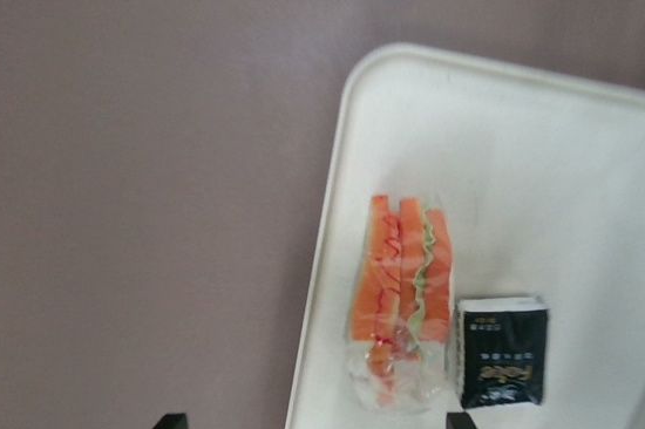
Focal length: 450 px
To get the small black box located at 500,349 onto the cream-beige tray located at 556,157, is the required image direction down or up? Up
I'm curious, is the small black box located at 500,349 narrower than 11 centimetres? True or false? True
